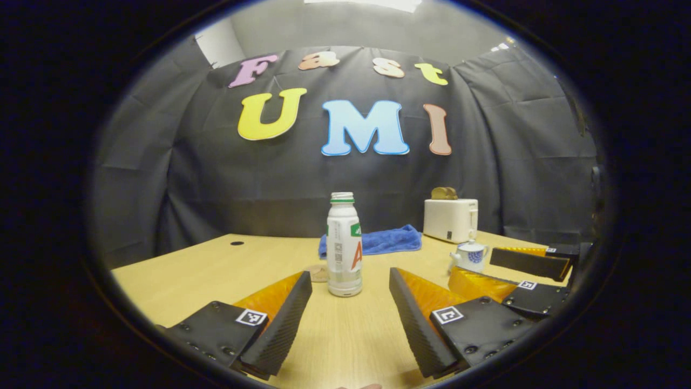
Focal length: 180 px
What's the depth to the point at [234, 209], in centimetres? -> 67.0
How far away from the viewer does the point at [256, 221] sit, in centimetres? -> 69.2
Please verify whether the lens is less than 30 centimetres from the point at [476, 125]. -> no
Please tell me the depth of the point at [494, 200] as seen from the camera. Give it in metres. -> 0.763
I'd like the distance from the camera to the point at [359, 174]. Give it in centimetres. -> 72.0
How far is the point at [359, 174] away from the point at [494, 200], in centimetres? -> 82.8
